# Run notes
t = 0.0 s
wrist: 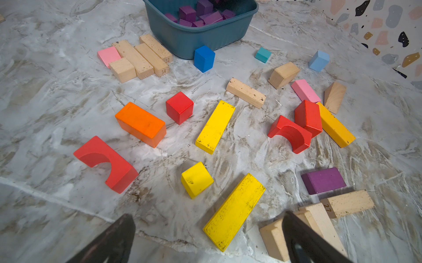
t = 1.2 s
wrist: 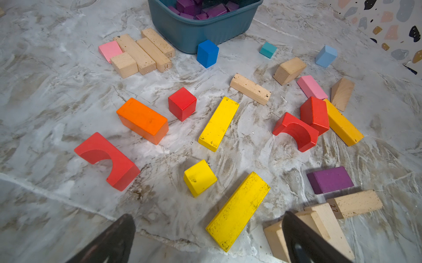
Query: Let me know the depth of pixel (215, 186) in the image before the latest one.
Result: 19.6 cm
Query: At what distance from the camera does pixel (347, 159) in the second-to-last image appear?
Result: 25.8 cm
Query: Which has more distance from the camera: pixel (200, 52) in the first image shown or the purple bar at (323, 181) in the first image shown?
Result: pixel (200, 52) in the first image shown
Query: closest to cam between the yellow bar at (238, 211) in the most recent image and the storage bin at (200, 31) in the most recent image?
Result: the yellow bar
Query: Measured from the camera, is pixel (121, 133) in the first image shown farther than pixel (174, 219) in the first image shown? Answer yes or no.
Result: yes
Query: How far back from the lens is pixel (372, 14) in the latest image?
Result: 50.3 cm
